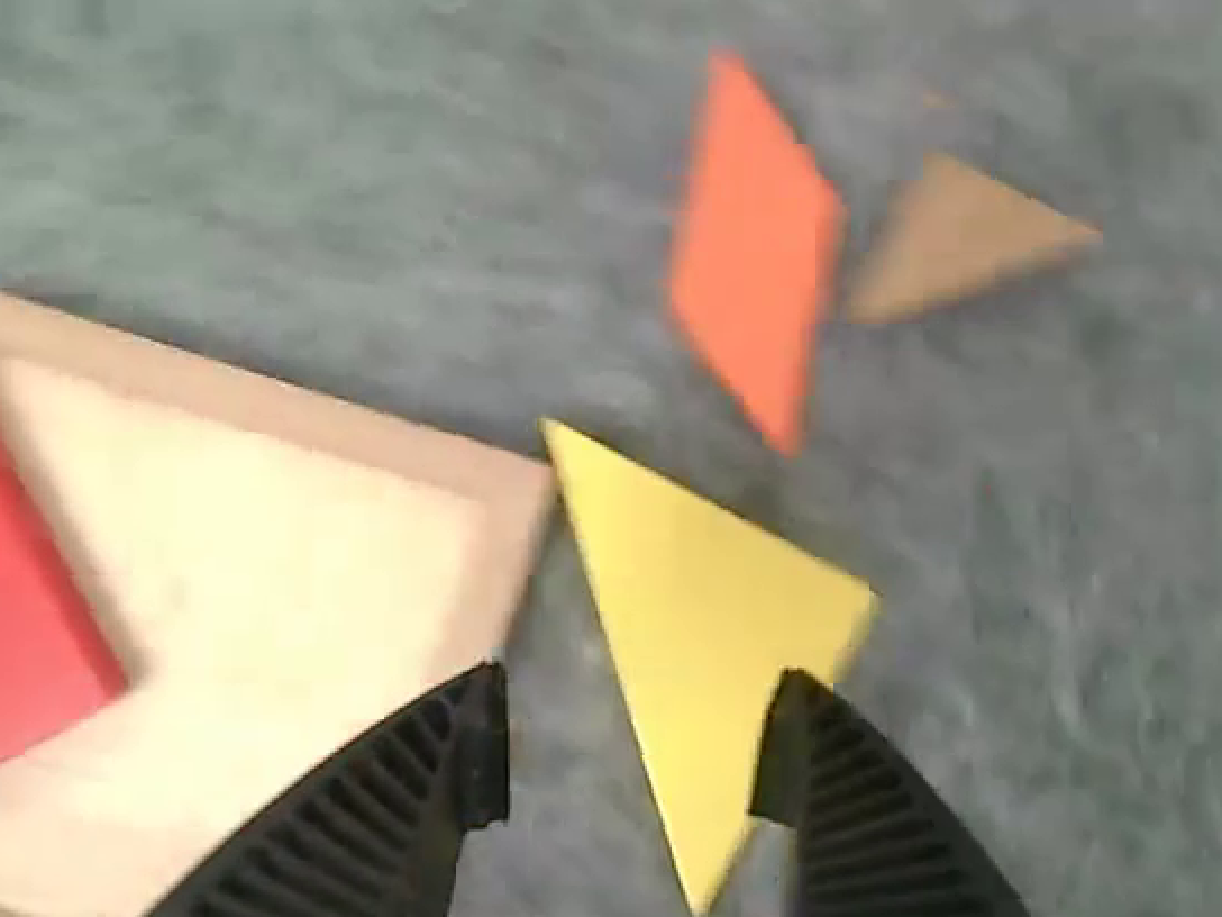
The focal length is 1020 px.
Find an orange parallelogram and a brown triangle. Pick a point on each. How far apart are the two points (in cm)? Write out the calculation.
Orange parallelogram: pixel (755, 241), depth ~ 18.6 cm
Brown triangle: pixel (953, 237), depth ~ 19.1 cm
Offset across the image ~ 3.8 cm
Depth offset = 19.1 - 18.6 = 0.5 cm
Distance = sqrt(offset across the image**2 + depth offset**2) = sqrt(3.8**2 + 0.5**2) = 3.8 cm
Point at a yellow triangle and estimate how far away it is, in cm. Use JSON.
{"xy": [708, 619], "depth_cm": 18.5}
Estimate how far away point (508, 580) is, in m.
0.186
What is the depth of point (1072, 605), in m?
0.193
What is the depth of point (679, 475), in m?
0.193
